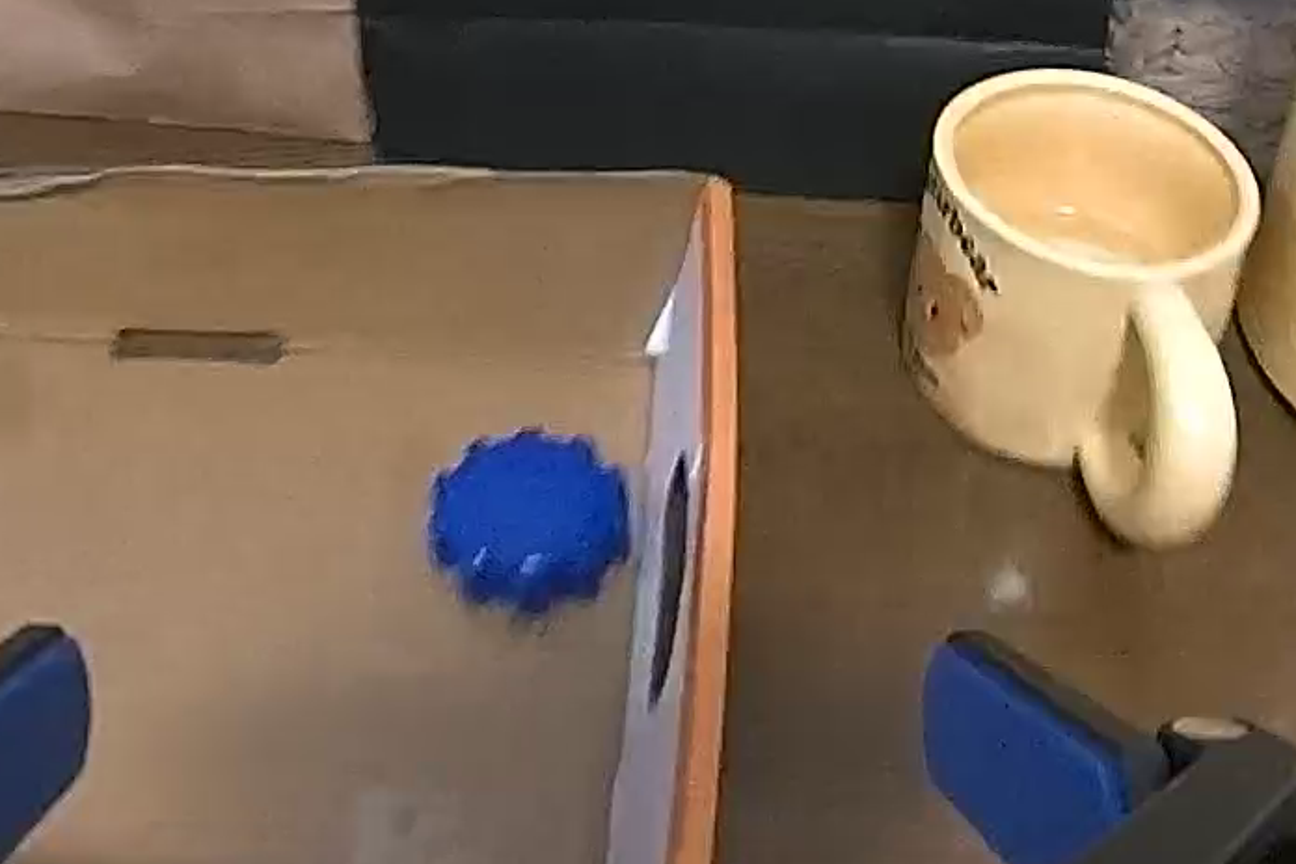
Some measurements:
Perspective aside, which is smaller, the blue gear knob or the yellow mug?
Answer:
the blue gear knob
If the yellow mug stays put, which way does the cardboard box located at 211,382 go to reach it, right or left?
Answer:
right
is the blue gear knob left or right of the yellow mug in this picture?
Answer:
left
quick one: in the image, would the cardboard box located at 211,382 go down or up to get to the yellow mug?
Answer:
up
